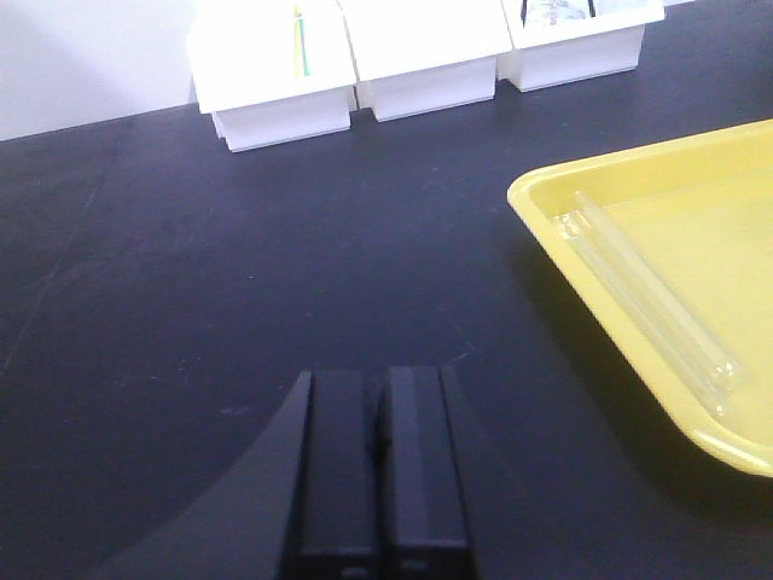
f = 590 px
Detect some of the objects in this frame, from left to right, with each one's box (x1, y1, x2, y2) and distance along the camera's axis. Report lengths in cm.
1. white plastic bin: [187, 0, 356, 152], 72.1 cm
2. white plastic bin: [498, 0, 664, 92], 62.2 cm
3. yellow plastic tray: [508, 121, 773, 476], 38.4 cm
4. clear plastic tube: [558, 192, 742, 418], 30.7 cm

